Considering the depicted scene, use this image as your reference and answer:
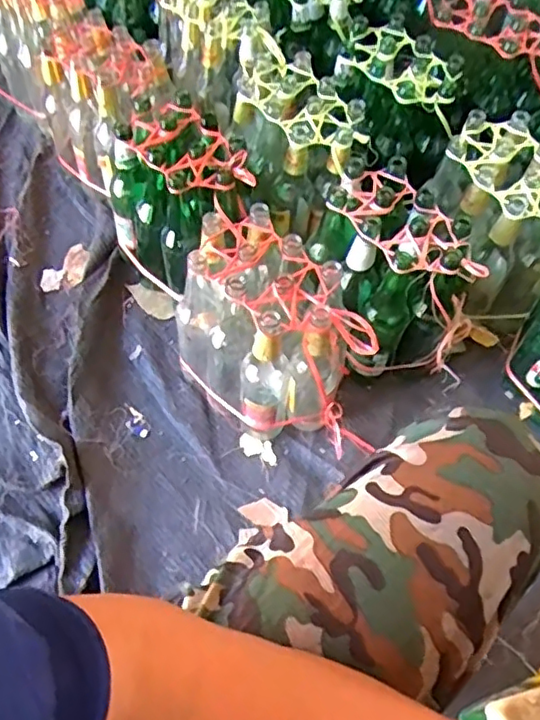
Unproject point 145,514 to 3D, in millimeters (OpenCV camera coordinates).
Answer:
(-182, 226, 906)

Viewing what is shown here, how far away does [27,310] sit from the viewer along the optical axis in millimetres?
1067

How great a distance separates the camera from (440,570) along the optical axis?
387 millimetres

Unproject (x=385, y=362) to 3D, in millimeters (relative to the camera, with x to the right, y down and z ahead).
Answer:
(180, 4, 970)

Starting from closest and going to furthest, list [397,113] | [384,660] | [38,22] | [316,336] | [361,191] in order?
[384,660], [316,336], [361,191], [397,113], [38,22]

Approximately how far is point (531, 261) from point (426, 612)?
2.304 feet

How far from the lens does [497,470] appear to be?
0.409 metres

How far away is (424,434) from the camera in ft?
1.529

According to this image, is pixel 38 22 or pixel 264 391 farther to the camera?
pixel 38 22

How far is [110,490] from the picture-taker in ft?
3.011

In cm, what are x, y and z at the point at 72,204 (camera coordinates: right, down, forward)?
(-37.8, -29.7, 118.7)

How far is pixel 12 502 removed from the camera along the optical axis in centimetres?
90.5

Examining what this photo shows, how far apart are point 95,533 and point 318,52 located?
3.240 ft

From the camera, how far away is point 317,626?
386 millimetres

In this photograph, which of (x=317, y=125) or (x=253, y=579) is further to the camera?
(x=317, y=125)

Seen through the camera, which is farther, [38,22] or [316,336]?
[38,22]

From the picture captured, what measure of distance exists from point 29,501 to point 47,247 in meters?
0.473

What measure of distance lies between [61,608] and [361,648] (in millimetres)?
188

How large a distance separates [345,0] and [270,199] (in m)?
0.412

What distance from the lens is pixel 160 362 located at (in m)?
1.042

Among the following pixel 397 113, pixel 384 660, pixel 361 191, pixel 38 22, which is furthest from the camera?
pixel 38 22

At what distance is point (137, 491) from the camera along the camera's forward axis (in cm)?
92.7

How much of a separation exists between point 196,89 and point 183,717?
1.100 metres
